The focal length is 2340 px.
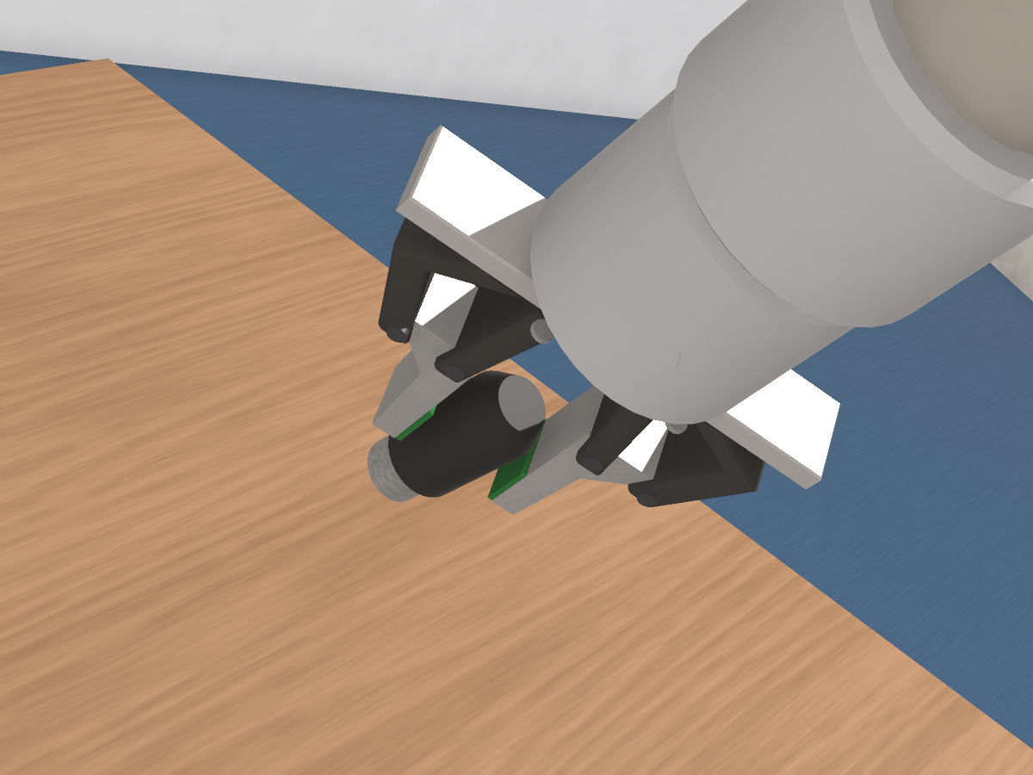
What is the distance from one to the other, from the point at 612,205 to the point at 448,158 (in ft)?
0.142

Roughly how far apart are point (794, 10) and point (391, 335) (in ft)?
0.426

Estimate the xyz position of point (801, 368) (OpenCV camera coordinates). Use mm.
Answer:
(347, -23, 2846)

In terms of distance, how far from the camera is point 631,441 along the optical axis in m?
0.496

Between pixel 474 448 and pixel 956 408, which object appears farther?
pixel 956 408

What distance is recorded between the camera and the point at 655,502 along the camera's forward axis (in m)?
0.509

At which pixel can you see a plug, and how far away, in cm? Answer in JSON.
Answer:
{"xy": [460, 438], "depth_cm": 51.7}

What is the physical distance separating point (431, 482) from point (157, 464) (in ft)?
0.574

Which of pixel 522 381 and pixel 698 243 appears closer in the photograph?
pixel 698 243

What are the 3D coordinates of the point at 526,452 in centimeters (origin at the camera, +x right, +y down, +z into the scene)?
(0.2, 1.4, 52.1)

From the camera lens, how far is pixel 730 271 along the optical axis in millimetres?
424

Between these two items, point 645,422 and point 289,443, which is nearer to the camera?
point 645,422

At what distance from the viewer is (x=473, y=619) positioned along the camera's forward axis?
2.247 feet

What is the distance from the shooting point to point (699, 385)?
0.451 metres

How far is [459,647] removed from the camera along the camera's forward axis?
0.670m

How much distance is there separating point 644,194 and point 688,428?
0.093 metres

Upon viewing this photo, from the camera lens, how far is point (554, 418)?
527 millimetres

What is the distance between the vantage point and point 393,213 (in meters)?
2.731
